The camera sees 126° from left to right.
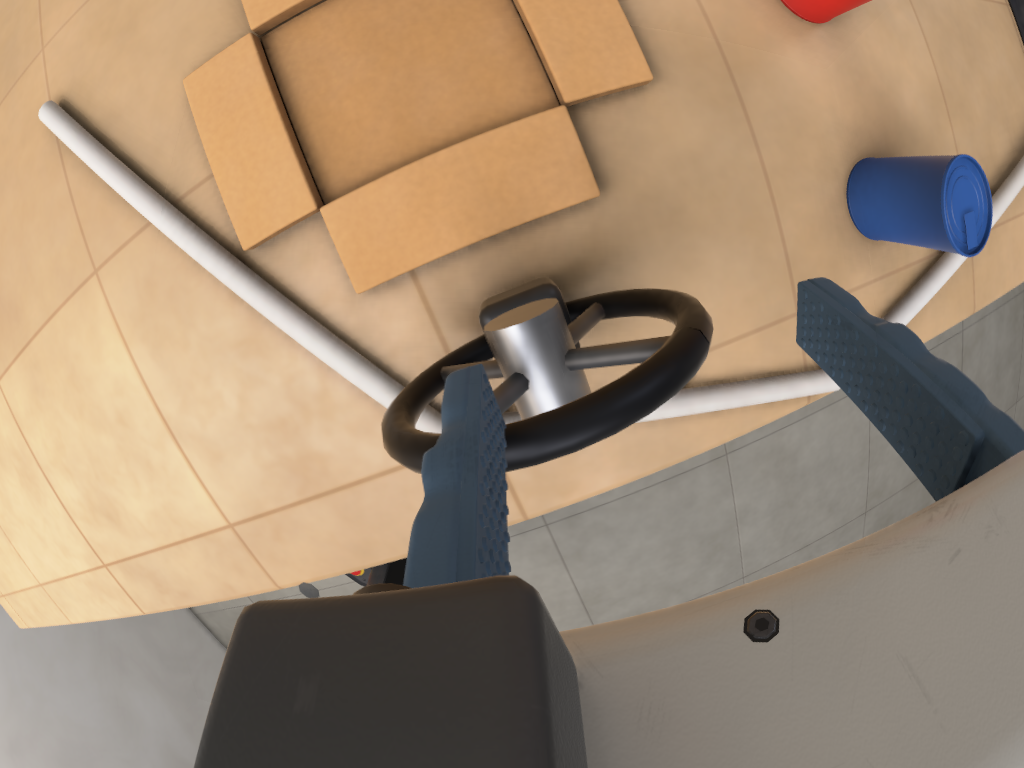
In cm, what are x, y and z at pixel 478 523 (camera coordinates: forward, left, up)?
(8.4, 0.6, -2.6)

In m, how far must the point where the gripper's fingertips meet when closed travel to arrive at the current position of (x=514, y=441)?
0.017

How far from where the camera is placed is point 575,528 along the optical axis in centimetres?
138.7

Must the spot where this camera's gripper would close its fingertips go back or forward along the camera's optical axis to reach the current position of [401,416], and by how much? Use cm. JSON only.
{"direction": "forward", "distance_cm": 6.5}

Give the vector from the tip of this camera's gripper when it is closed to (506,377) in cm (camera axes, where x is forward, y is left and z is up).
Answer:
(7.2, -0.2, 0.5)

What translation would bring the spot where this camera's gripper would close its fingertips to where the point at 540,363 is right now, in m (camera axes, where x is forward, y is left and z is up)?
(0.059, -0.017, 0.011)

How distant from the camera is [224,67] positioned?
0.698ft

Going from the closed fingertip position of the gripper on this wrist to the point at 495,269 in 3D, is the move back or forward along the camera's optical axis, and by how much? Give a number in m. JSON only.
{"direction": "forward", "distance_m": 0.150}

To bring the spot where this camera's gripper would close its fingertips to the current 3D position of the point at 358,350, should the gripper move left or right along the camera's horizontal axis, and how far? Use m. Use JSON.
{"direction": "left", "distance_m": 0.098}

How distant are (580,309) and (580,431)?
13.8 cm

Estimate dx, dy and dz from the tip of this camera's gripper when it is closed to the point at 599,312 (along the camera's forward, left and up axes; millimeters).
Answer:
(114, -53, 42)

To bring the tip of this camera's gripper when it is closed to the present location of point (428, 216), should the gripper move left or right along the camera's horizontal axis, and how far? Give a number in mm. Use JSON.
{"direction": "left", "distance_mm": 44}

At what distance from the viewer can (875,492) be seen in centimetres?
143.2

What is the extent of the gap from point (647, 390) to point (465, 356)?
0.468 feet

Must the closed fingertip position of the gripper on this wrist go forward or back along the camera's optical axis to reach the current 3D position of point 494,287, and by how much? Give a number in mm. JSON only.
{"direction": "forward", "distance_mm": 154}

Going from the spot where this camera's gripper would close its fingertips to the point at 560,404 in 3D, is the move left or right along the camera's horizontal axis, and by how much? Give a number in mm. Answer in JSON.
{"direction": "right", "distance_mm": 26}

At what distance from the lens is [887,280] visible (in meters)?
0.294

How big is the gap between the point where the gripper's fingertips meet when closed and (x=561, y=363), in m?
0.068

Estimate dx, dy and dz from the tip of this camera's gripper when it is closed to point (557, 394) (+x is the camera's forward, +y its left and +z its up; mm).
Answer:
(64, -24, -2)

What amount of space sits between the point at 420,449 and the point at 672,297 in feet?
0.434
